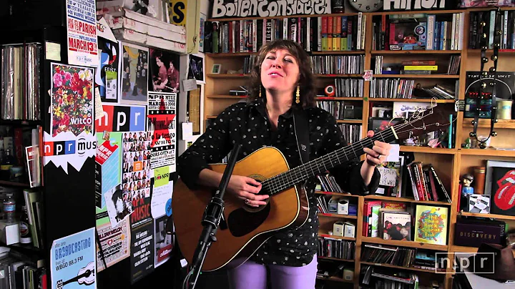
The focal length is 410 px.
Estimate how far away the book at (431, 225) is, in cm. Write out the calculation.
Edge pixels: (431, 205), (431, 244)
True size ≈ 29.9 cm
Size in the image = 244 - 205 = 39 px
Depth = focal length · true size / size in the image = 410 · 29.9 / 39 = 314.3 cm
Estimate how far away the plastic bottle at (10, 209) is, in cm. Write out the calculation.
Edge pixels: (9, 193), (9, 222)
True size ≈ 14.7 cm
Size in the image = 222 - 193 = 29 px
Depth = focal length · true size / size in the image = 410 · 14.7 / 29 = 207.8 cm
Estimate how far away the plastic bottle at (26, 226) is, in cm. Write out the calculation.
Edge pixels: (23, 205), (26, 243)
True size ≈ 18.7 cm
Size in the image = √((26 - 23)² + (243 - 205)²) = 38 px
Depth = focal length · true size / size in the image = 410 · 18.7 / 38 = 201.8 cm
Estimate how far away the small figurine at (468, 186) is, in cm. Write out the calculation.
Edge pixels: (465, 173), (465, 196)
True size ≈ 17.5 cm
Size in the image = 196 - 173 = 23 px
Depth = focal length · true size / size in the image = 410 · 17.5 / 23 = 312.0 cm
